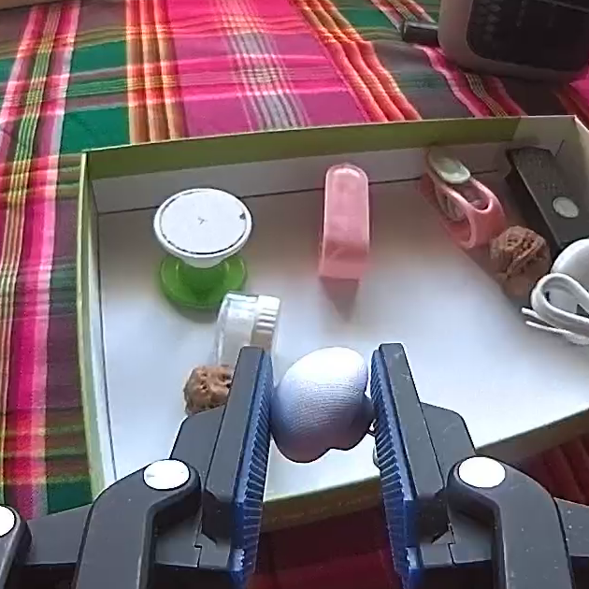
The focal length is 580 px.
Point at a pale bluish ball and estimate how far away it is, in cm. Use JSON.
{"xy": [322, 401], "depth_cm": 10.4}
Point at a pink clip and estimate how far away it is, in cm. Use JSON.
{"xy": [345, 222], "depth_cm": 21.8}
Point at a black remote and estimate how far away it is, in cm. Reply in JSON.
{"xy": [553, 205], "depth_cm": 24.2}
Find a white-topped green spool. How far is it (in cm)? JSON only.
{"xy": [203, 247], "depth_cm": 18.9}
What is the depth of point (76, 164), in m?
0.257
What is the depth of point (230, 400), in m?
0.099
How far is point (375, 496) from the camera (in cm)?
15.1
